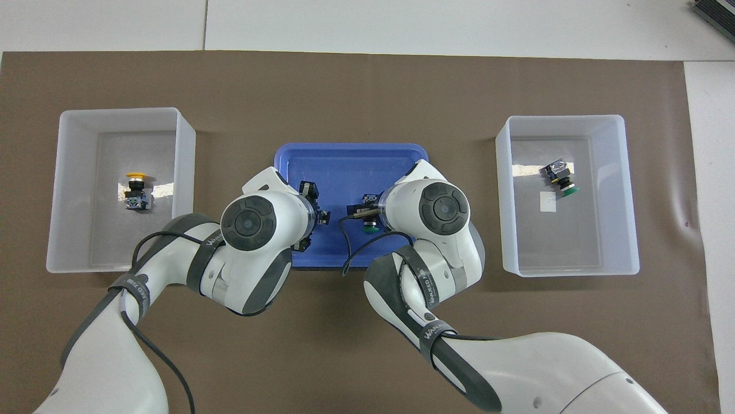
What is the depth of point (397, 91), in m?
0.924
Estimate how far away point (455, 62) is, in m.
0.928
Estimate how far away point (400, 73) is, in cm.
92.5
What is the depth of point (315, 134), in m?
0.899
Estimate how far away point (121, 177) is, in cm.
88.1
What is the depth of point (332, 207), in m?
0.879
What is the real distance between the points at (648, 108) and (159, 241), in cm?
105.3
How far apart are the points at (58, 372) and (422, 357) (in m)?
0.762
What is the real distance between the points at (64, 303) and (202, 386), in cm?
34.5
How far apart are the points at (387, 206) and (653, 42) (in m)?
0.812
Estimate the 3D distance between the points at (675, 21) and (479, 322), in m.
0.872
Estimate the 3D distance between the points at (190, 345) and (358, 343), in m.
0.352
